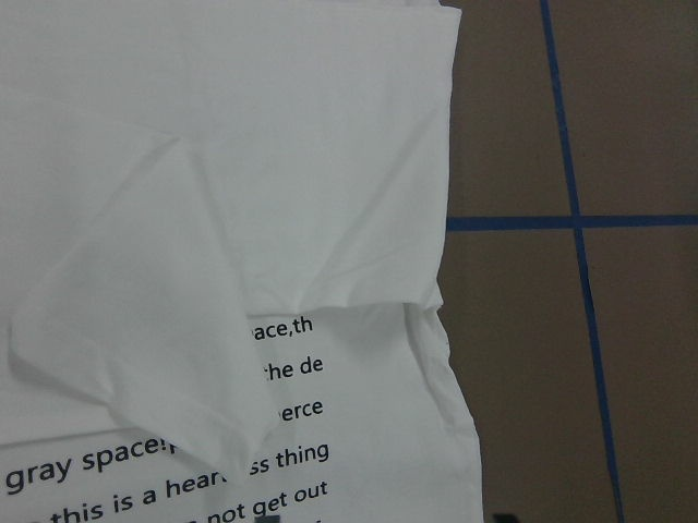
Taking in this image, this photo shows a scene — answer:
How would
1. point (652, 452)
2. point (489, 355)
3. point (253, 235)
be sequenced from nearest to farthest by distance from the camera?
1. point (253, 235)
2. point (489, 355)
3. point (652, 452)

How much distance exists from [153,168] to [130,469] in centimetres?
14.6

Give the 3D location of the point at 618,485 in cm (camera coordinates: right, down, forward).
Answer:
(20.6, 16.9, 38.6)

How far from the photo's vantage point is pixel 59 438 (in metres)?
0.222

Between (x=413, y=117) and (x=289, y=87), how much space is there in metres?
0.089

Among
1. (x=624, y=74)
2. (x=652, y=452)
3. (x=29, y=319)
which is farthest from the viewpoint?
(x=624, y=74)

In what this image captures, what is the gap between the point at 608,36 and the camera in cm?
45.8

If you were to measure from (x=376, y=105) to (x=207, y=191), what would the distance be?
12.9cm

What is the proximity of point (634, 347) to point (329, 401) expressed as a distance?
0.277 metres

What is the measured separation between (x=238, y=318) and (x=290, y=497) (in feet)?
0.321

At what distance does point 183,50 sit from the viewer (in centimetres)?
27.7

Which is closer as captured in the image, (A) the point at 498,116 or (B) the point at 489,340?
(B) the point at 489,340

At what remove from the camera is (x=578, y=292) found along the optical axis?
0.394 metres

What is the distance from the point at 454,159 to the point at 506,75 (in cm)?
9.3

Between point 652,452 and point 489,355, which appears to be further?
point 652,452

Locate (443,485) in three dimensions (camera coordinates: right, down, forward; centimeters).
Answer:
(5.7, 13.5, 31.0)

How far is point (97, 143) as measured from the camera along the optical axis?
249mm

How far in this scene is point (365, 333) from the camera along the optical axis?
30.5cm

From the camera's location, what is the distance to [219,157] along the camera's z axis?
27.7cm

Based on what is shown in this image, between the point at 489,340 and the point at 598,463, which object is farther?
the point at 598,463

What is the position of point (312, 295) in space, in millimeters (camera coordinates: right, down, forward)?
(-21, 18, 289)

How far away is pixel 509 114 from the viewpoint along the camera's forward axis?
1.267 ft

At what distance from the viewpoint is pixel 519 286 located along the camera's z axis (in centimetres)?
36.6
